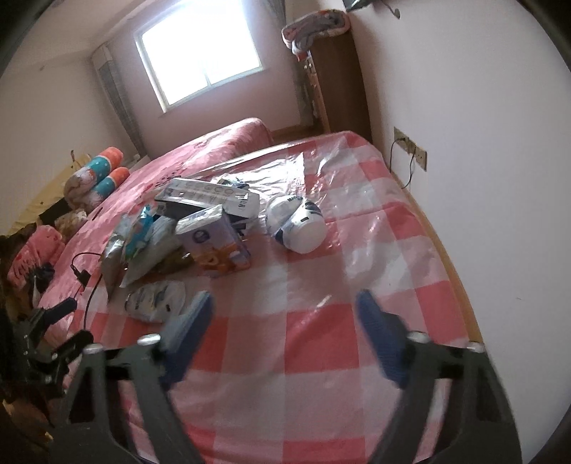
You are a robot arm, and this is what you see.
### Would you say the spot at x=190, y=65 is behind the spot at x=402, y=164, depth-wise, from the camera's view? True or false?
True.

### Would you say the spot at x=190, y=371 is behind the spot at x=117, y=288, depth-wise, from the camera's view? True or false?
False.

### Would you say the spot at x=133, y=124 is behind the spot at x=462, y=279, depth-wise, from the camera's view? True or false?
True.

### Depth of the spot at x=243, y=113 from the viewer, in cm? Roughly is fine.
From the look of it, the spot at x=243, y=113 is 229 cm from the camera.

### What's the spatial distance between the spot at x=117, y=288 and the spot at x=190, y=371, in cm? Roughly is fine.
Going straight from the spot at x=117, y=288 to the spot at x=190, y=371 covers 22 cm.

